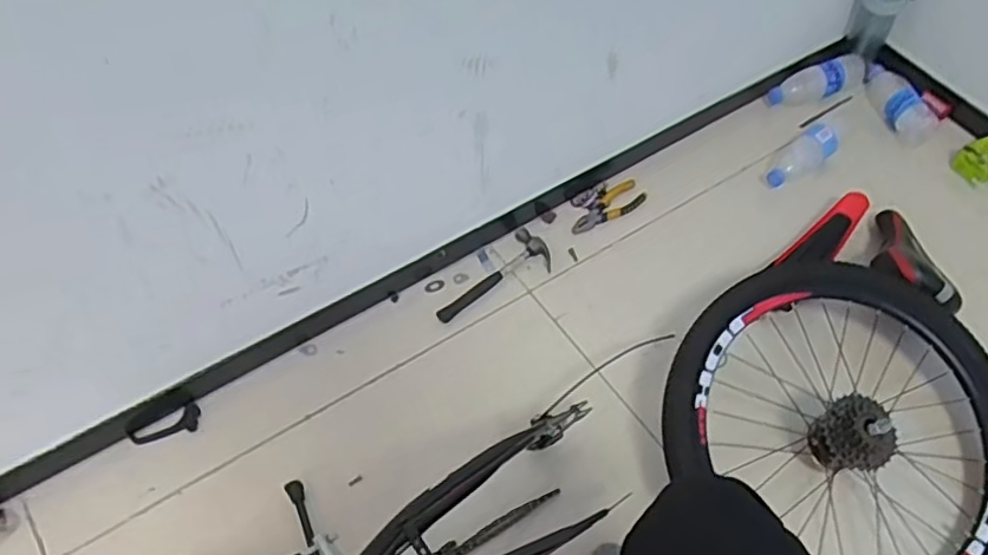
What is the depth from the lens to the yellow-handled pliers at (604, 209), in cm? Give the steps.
Edges: (571, 229), (647, 196)
Physical size across the line of sight ≈ 14.9 cm
Size in pixels = √((647 - 571)² + (229 - 196)²) = 83 px
Focal length ≈ 720 px
Depth = focal length × physical size / size in pixels = 720 × 14.9 / 83 = 129.3 cm
